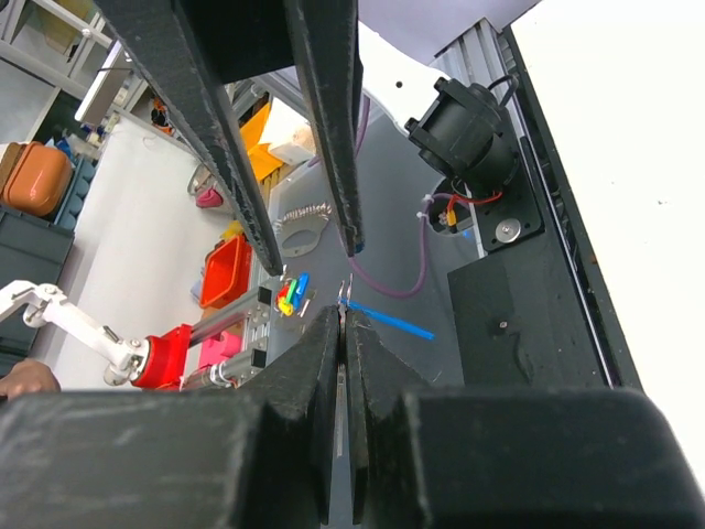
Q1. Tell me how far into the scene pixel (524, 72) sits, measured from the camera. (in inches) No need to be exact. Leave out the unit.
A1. 22

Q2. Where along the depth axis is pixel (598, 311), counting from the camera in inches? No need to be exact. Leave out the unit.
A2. 15

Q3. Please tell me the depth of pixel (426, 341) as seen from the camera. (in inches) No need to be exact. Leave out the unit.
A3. 20

